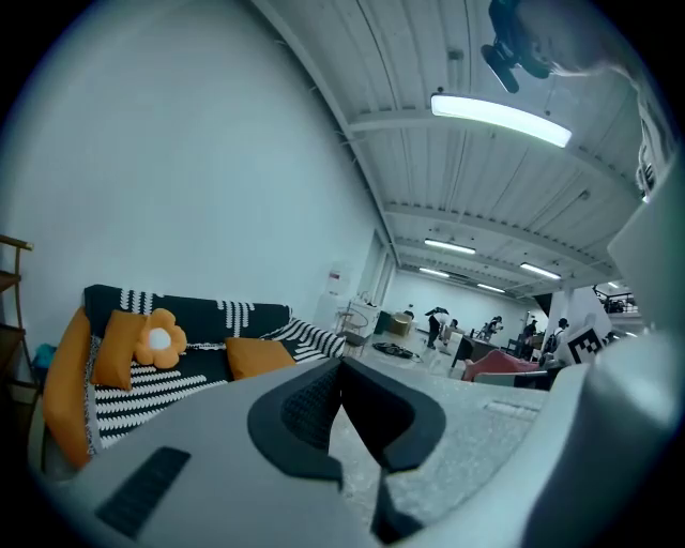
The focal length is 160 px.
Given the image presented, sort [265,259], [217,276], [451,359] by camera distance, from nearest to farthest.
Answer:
[217,276] < [265,259] < [451,359]

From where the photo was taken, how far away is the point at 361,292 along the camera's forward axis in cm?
417.0

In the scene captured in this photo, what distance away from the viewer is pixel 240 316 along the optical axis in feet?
3.659

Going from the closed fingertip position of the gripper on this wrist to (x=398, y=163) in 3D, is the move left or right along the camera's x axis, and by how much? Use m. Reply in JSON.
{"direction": "right", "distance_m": 0.897}

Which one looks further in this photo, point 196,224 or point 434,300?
point 434,300

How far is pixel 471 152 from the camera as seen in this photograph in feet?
4.775

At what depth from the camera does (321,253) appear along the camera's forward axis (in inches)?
83.22

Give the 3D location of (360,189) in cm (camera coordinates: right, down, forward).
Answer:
(32.2, -153.4, 270.2)

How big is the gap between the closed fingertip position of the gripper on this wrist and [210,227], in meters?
1.240

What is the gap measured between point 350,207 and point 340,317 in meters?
1.753

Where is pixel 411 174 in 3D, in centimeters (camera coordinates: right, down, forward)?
(117.7, -170.2, 236.6)

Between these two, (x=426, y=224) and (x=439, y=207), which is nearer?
(x=439, y=207)

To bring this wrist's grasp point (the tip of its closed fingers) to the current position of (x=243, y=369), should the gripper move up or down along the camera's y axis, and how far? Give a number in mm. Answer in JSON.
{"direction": "down", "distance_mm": 431}

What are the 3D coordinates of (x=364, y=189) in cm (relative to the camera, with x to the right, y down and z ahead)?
(42.4, -163.0, 286.7)

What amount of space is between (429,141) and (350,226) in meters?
1.741

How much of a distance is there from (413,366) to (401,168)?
3.605 meters

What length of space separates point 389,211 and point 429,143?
185.1cm

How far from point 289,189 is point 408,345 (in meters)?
4.563

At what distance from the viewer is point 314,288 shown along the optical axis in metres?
2.130

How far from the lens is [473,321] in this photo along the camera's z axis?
15.617 ft

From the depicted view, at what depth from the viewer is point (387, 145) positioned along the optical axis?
1919 mm

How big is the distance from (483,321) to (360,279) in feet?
16.542

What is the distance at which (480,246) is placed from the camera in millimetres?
3716

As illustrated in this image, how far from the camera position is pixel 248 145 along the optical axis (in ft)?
3.049

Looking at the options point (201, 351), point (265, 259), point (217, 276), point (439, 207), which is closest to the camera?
point (201, 351)

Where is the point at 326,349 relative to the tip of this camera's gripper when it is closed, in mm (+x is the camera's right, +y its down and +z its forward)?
(-148, 632, 1287)
